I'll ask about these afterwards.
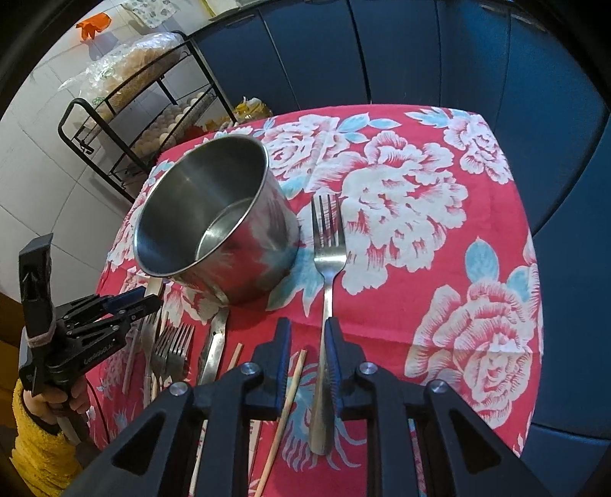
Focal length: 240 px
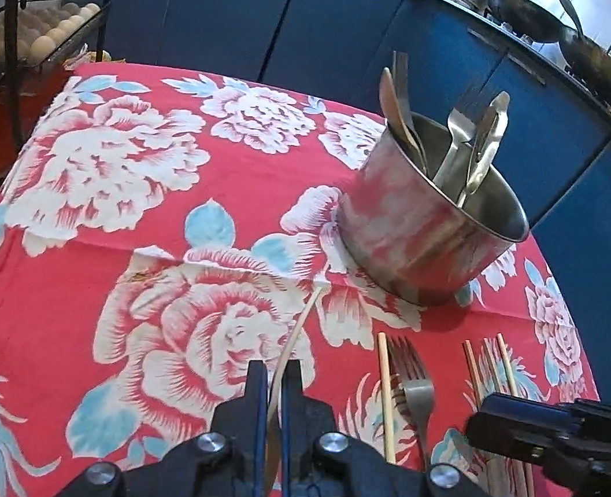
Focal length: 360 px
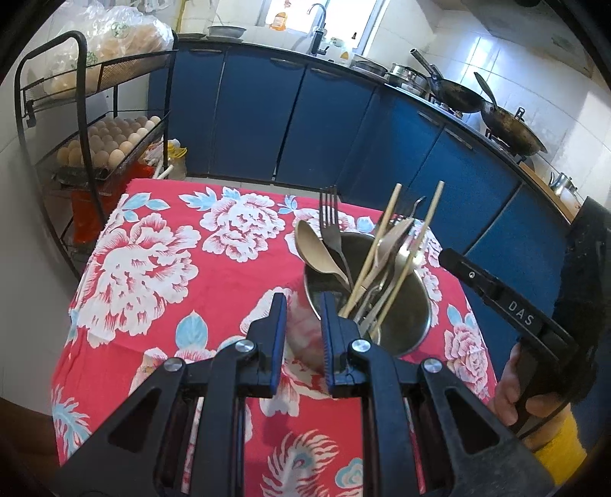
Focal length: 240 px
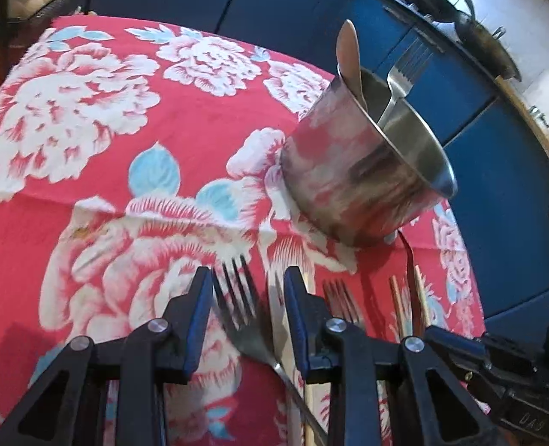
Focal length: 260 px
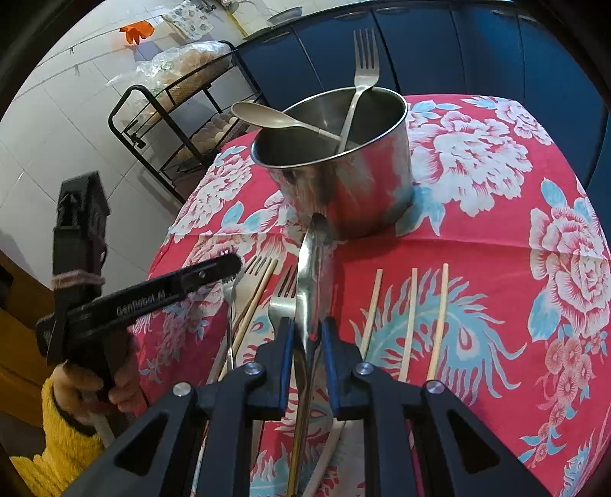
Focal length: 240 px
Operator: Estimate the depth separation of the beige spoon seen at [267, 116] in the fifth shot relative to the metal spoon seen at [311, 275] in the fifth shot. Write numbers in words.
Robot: Thirty-seven millimetres
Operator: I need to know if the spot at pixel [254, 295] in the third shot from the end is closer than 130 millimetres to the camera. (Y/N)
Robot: N
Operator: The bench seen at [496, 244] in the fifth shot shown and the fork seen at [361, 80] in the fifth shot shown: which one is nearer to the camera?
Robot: The bench
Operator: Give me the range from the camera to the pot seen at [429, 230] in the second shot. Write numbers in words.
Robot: One hundred ninety-two millimetres
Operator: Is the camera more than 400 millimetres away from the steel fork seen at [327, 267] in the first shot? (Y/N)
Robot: N
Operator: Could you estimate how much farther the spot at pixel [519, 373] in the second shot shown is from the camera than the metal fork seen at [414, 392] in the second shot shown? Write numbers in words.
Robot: Fifty-nine millimetres
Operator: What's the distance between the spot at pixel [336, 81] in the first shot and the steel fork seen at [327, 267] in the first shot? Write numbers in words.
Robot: One thousand one hundred fifty-nine millimetres
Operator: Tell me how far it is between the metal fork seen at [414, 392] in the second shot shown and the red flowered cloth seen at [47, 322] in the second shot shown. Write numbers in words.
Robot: One hundred ninety-five millimetres
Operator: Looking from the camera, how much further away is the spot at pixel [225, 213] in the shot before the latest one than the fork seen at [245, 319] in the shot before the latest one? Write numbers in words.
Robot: Twenty-three millimetres
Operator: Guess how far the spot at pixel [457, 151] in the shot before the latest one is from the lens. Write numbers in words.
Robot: Five hundred sixty-three millimetres
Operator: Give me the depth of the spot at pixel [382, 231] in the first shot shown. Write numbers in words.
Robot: One hundred eighty millimetres
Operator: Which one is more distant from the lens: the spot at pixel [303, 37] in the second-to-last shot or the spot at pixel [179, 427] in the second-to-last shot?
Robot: The spot at pixel [303, 37] in the second-to-last shot
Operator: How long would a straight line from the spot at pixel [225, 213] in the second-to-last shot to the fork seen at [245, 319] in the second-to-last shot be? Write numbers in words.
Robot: Sixty-one millimetres
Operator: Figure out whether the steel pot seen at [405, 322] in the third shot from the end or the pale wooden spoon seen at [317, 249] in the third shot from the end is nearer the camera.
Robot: The pale wooden spoon
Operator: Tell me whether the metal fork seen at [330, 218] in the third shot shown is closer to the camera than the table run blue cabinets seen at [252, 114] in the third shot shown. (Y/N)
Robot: Y
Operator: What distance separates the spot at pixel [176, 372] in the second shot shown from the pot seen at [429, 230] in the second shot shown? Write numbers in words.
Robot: One hundred fifty-two millimetres
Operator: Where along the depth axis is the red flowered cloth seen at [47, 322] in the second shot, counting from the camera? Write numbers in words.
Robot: One hundred thirty-two millimetres
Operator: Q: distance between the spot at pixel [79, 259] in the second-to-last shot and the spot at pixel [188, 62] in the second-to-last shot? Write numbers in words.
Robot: Two hundred one millimetres
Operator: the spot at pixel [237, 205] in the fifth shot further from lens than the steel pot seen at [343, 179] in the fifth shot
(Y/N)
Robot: Y
